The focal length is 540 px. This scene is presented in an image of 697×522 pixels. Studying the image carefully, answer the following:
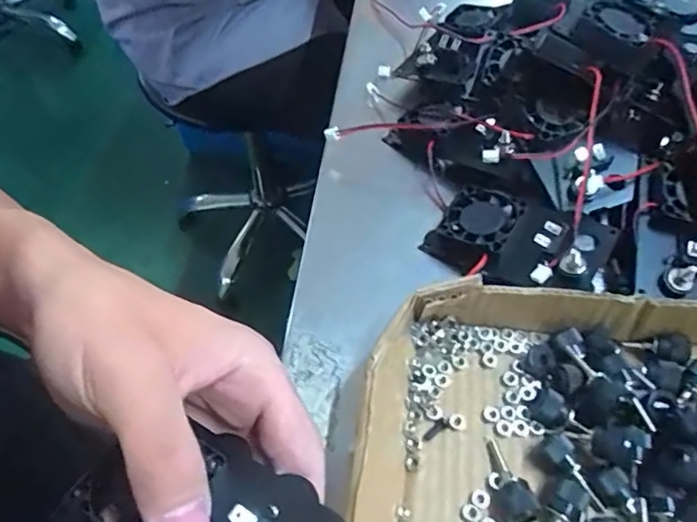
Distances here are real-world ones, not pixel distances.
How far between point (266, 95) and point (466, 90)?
428 millimetres

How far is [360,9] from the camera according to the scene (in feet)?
1.490

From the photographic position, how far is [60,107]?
1.716m

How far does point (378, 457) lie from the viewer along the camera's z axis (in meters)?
0.228

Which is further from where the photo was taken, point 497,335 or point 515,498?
point 497,335

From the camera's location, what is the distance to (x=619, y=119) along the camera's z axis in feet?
1.047

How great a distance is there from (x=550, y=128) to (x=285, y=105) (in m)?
0.475

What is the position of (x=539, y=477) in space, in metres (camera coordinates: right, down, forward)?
(0.084, 0.095, 0.240)

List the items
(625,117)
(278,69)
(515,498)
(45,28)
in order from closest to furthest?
(515,498) → (625,117) → (278,69) → (45,28)

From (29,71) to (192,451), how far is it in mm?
1876

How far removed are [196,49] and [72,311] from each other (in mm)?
573

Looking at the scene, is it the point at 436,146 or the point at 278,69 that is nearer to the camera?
the point at 436,146

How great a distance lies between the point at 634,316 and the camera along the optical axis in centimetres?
25.6

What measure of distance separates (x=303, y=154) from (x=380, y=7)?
30.29 inches

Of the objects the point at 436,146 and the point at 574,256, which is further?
the point at 436,146

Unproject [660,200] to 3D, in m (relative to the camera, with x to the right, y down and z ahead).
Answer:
(0.165, -0.032, 0.286)

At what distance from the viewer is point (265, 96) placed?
72.8 centimetres

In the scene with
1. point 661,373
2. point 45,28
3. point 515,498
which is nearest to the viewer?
point 515,498

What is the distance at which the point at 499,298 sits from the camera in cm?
26.2

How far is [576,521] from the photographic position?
22.1 cm

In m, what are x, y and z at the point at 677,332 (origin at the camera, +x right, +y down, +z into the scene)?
(0.158, 0.034, 0.260)

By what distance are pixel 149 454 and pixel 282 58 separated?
24.30 inches

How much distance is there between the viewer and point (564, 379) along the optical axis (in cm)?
24.9
